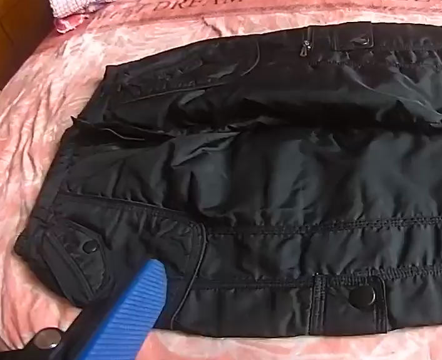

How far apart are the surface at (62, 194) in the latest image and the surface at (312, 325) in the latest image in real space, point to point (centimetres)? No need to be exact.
Somewhere around 31 centimetres.

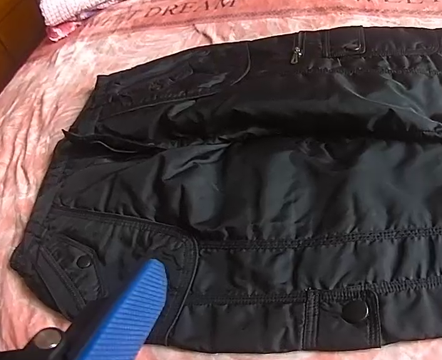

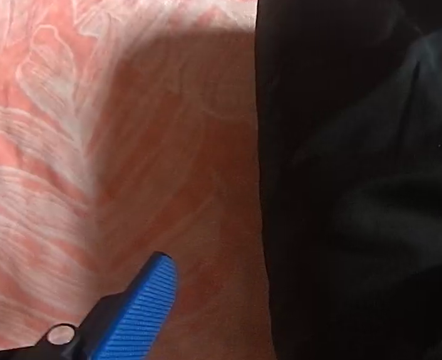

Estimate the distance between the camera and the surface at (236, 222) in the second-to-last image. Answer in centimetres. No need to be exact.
34 centimetres or so.

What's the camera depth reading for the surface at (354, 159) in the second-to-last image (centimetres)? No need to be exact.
About 34 centimetres.

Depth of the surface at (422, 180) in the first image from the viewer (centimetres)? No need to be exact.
Roughly 30 centimetres.

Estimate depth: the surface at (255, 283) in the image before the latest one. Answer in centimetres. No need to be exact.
It's roughly 31 centimetres from the lens.

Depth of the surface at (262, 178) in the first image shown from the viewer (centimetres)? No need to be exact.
36 centimetres or so.

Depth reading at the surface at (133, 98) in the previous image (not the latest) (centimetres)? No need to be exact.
That's 49 centimetres.

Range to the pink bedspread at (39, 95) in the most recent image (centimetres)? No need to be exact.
Depth: 25 centimetres.

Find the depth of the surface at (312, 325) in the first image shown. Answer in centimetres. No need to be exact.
Close to 26 centimetres.

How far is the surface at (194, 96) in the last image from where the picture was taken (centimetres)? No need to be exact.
The depth is 24 centimetres.

